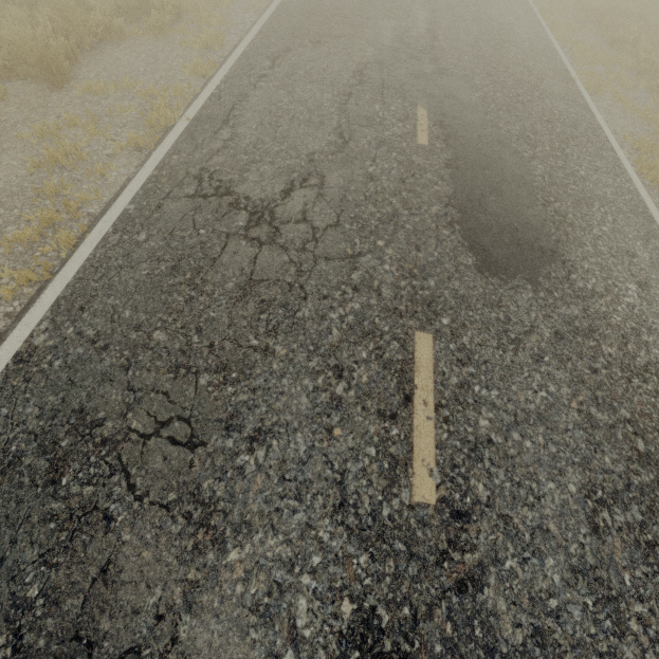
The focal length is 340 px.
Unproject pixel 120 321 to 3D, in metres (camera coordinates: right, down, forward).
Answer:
(-1.95, -0.08, 3.15)

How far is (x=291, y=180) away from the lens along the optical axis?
4.44m

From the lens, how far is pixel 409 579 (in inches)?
89.1

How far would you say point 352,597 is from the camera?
219 centimetres

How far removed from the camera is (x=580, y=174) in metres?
5.34

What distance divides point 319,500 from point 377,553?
507 mm

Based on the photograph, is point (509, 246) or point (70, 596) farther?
point (509, 246)

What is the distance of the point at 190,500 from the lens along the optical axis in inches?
94.4

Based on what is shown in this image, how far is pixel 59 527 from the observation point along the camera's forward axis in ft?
7.46

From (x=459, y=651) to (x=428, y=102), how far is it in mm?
7232

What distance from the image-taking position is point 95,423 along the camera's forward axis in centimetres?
264

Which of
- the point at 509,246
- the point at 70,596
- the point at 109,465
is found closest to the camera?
the point at 70,596

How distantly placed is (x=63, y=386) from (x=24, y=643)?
1.62 metres

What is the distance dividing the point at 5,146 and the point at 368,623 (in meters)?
6.85

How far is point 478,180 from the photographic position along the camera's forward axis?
191 inches

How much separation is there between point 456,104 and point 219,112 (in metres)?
4.15

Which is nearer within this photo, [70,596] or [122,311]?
[70,596]

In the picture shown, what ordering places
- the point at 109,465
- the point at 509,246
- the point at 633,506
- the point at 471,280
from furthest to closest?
the point at 509,246 → the point at 471,280 → the point at 633,506 → the point at 109,465

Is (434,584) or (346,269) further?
(346,269)

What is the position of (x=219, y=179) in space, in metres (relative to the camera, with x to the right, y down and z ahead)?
(-1.42, -1.95, 4.36)

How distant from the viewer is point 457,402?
2974mm

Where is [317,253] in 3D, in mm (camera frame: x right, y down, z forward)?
(-129, -852, 3770)

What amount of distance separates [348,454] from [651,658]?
89.4 inches
